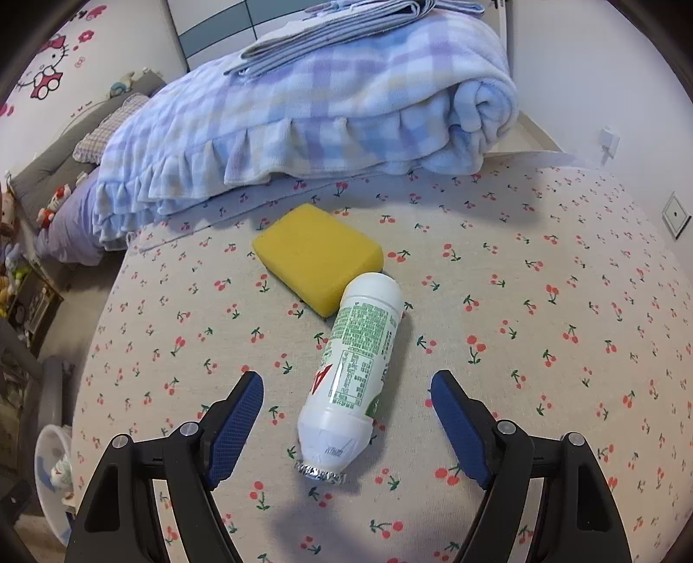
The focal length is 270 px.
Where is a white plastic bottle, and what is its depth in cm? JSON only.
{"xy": [352, 372], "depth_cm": 12.2}
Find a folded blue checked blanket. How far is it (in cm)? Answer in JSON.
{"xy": [312, 108], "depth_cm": 18.1}
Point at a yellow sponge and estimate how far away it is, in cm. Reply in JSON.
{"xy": [317, 255], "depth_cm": 17.5}
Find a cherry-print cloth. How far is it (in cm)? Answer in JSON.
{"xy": [540, 312], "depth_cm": 15.6}
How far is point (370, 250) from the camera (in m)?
0.170
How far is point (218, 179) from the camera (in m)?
0.227
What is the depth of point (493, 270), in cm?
18.1
